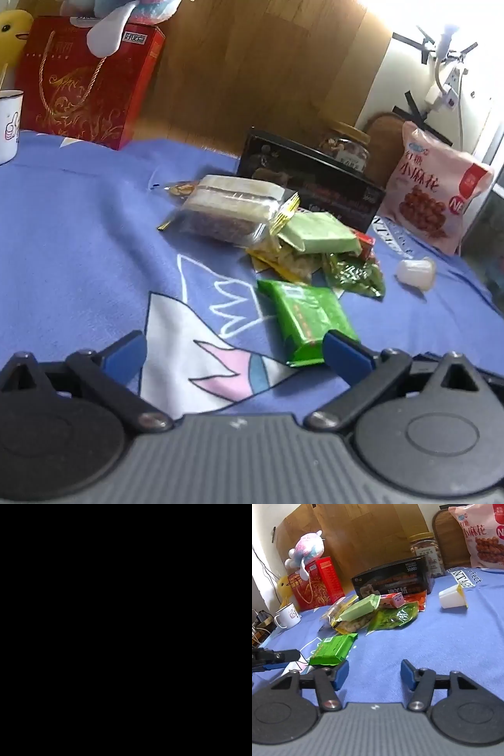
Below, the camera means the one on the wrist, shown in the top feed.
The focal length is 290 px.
[request] Order the dark green pouch near [356, 275] and the bright green packet near [309, 322] by distance to the camera: which is closest?
[reply] bright green packet
[request] Work out how far the red gift box near [84, 82] is from the camera's viewpoint. In cm, please.
[reply] 30.5
[request] How far off is the dark green pouch near [356, 275] from the pink snack bag near [437, 186], in cm?
[reply] 39.5
[request] Not the pixel distance, the real one: how far is the red gift box near [84, 82] from the pale green box near [320, 232], in cm?
[reply] 37.5
